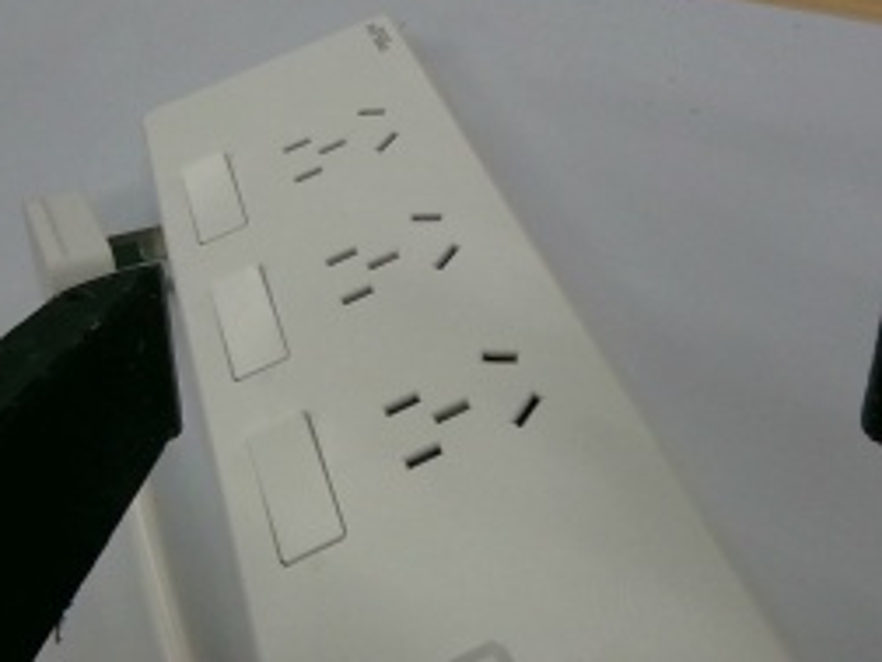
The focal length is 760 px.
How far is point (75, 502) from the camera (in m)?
0.071
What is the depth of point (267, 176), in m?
0.211
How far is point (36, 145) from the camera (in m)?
0.279
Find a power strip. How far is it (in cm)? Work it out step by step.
Pixel: (470, 527)
Edge pixels: (228, 534), (576, 318)
Size in the image = sqrt((576 - 228)^2 + (534 - 318)^2) = 410 px
Actual size: about 8.5 cm
Depth = focal length * actual size / size in the image = 760 * 8.5 / 410 = 15.8 cm
